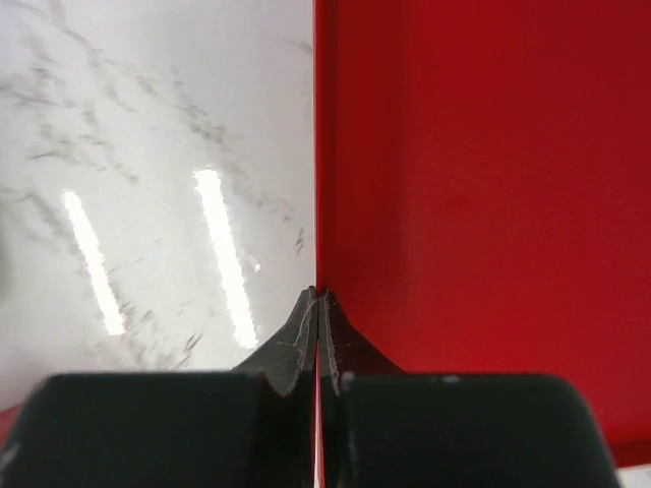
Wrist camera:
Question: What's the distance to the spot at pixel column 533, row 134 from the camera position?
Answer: Approximately 17.0 centimeters

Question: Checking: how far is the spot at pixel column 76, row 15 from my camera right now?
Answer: Approximately 16.8 centimeters

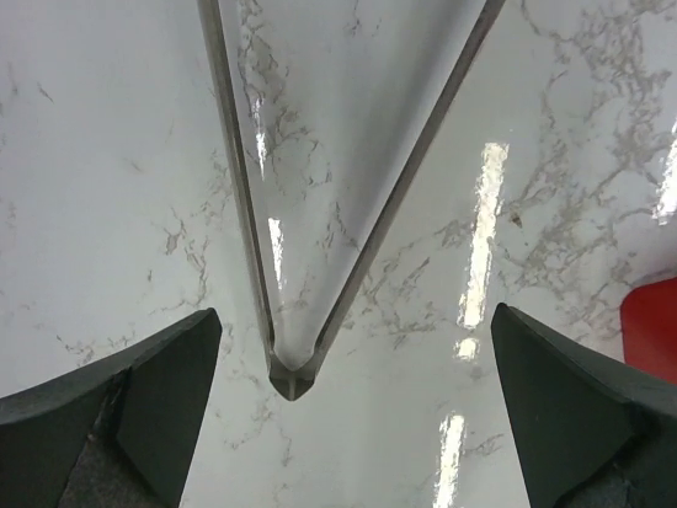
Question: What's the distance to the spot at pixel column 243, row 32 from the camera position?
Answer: Approximately 20.5 centimeters

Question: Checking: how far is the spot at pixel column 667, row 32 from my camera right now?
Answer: Approximately 20.0 centimeters

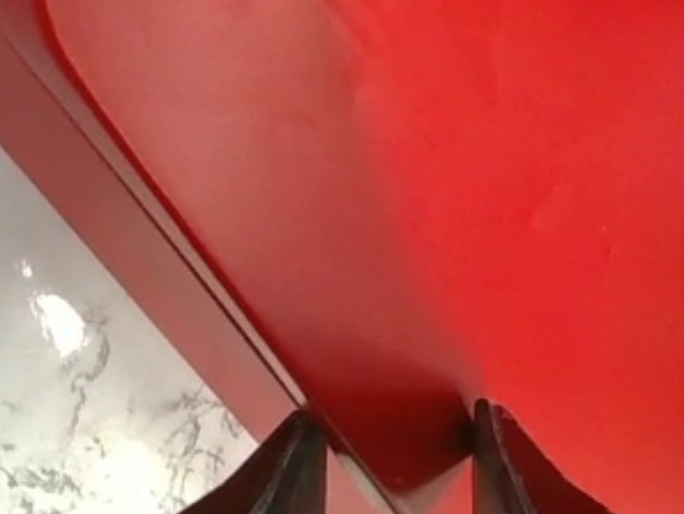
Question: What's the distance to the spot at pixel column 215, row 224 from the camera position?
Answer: Approximately 10.1 centimeters

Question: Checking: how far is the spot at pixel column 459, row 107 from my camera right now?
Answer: Approximately 12.2 centimeters

